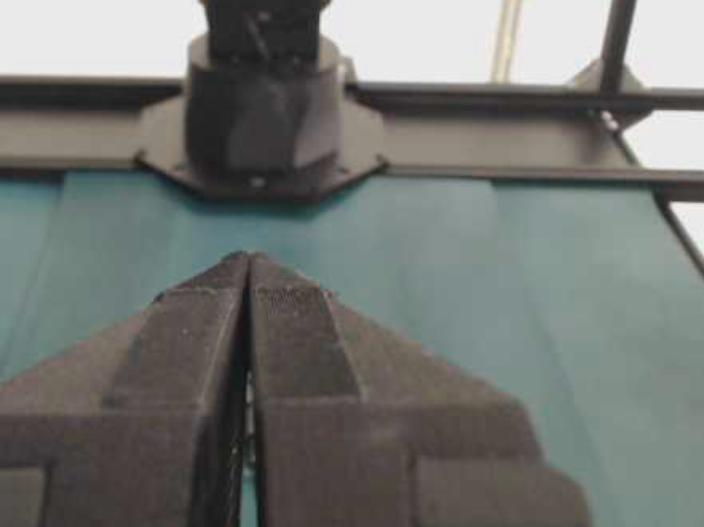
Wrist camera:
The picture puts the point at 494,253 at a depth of 65.6 cm.
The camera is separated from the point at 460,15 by 95.3 cm.
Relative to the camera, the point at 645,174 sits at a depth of 75.6 cm.
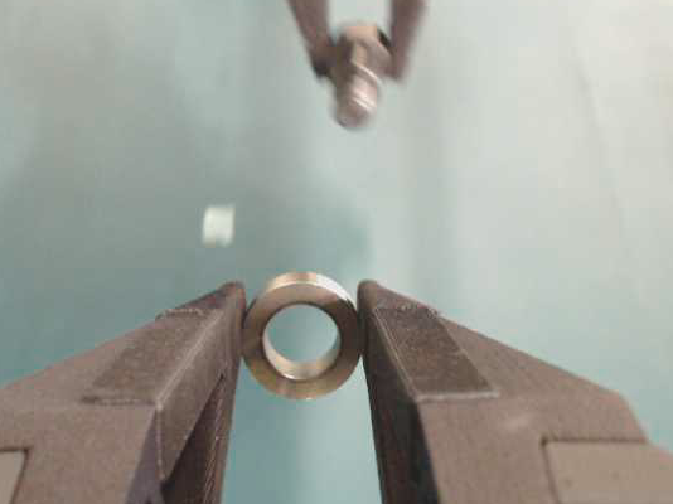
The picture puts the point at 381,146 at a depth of 34.7 cm.
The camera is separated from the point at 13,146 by 31.5 cm.
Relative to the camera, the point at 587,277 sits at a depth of 32.4 cm.
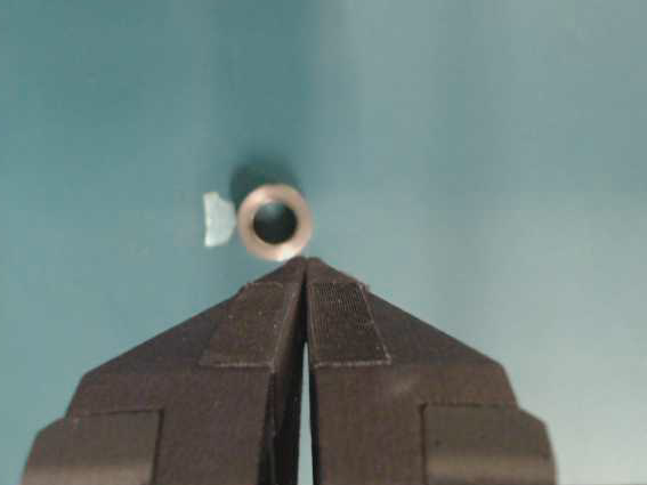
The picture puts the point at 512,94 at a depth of 24.0 cm.
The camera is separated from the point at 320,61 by 23.5 cm.
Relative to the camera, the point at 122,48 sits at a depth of 23.1 cm.
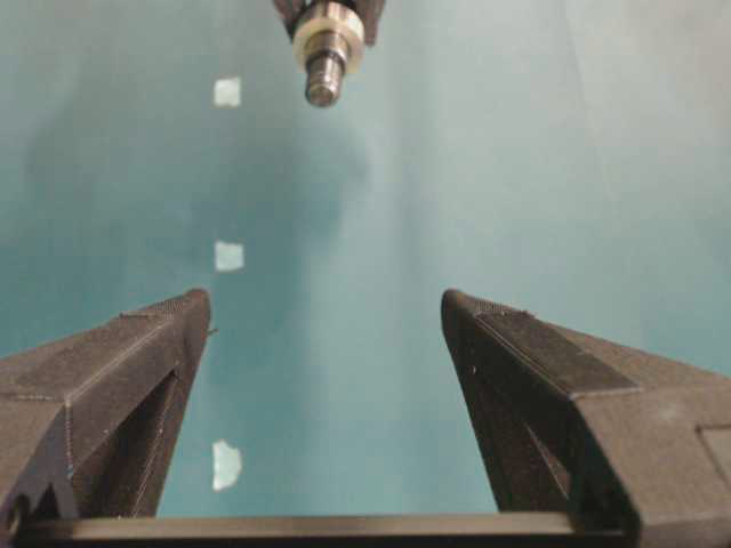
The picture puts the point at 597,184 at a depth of 33.4 cm.
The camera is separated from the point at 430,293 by 29.8 cm.
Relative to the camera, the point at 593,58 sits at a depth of 36.7 cm.
